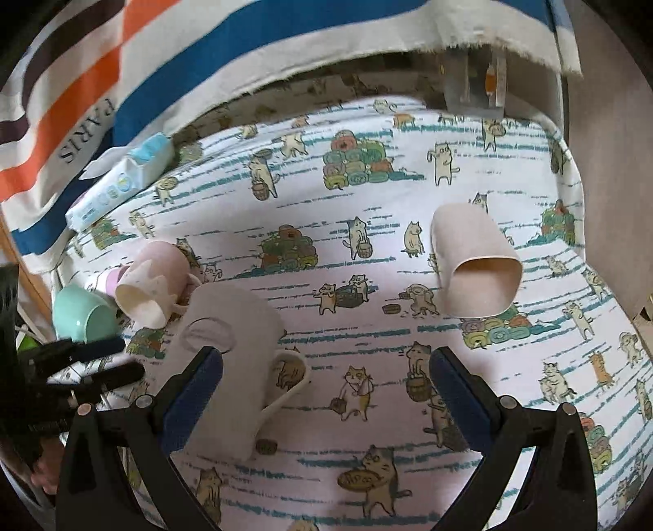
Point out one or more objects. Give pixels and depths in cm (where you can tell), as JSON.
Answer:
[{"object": "cat-print tablecloth", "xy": [367, 253], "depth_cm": 29.4}, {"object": "striped cloth", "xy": [204, 49]}, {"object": "white mug", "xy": [229, 360]}, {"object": "beige handleless cup", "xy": [474, 262]}]

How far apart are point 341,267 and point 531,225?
10.79 inches

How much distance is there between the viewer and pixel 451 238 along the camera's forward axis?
19.5cm

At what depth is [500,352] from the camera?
16.4 cm

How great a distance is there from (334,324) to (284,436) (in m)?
0.109

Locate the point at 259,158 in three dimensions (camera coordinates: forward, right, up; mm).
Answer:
(235, -70, 122)

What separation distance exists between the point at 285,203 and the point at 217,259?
0.429ft

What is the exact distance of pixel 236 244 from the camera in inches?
12.05

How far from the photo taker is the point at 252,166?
24.0 cm

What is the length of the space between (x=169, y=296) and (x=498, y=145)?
0.429 metres

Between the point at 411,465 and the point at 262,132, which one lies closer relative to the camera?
the point at 411,465

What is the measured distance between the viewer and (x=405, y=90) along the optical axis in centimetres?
29.5

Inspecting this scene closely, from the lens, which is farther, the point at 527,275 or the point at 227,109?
the point at 227,109

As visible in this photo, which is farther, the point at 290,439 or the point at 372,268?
the point at 372,268

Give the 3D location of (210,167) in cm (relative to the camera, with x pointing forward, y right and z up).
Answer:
(23.8, -12.9, 12.0)

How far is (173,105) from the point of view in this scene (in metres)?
0.246

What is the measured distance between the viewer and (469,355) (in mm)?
172

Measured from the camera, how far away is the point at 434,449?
0.123 meters
